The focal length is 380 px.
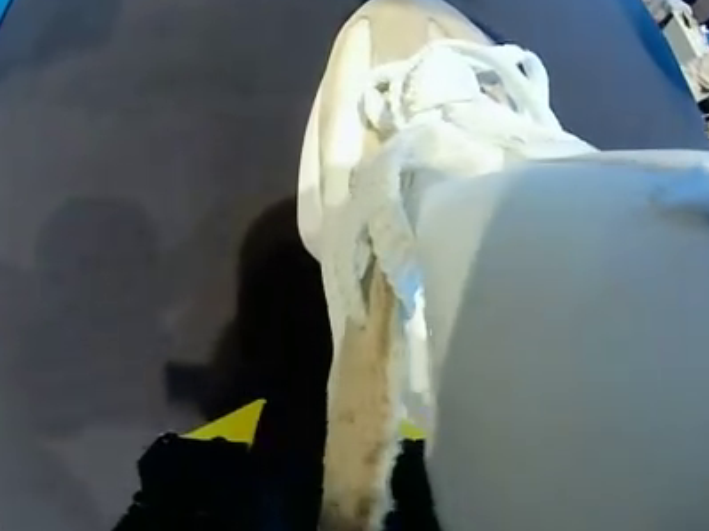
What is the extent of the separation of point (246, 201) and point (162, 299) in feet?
0.20

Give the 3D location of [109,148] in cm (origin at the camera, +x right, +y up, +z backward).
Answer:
(-13.0, 6.3, -16.3)

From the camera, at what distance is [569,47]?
0.21 m

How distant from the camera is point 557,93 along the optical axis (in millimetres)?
197

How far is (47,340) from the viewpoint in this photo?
0.15 m

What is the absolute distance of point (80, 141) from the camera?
16.1 cm

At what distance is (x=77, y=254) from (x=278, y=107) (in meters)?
0.13

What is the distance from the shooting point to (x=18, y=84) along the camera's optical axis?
159mm

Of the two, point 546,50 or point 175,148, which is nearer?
point 175,148

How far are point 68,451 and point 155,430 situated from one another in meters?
0.06

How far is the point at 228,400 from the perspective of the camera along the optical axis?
0.16 m

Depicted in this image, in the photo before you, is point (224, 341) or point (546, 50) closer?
point (224, 341)

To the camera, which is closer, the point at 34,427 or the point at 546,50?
the point at 34,427

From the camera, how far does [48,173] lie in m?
0.16

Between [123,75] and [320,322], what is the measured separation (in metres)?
0.18

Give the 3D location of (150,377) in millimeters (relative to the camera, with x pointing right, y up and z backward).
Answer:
(-95, -54, -152)

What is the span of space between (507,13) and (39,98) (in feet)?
1.05

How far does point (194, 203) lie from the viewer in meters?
0.17

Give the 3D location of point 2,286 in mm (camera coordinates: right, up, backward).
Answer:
(-200, -14, -145)

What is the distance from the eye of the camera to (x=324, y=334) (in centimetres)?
16.4

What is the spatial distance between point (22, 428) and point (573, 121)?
38.0 cm
